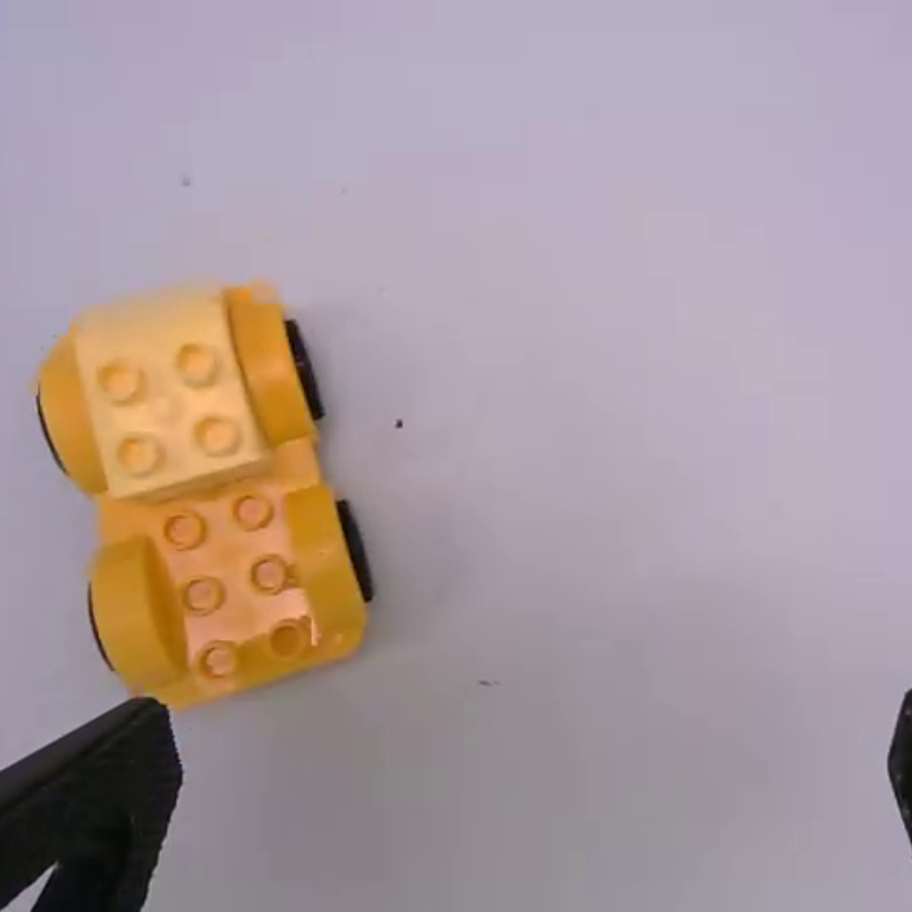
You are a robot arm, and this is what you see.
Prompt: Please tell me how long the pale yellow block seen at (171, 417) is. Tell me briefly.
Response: Estimated 1.8 inches.

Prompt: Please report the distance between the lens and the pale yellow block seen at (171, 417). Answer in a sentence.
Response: Its depth is about 6.2 inches.

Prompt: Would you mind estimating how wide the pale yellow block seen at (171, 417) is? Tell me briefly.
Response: Just about 1.3 inches.

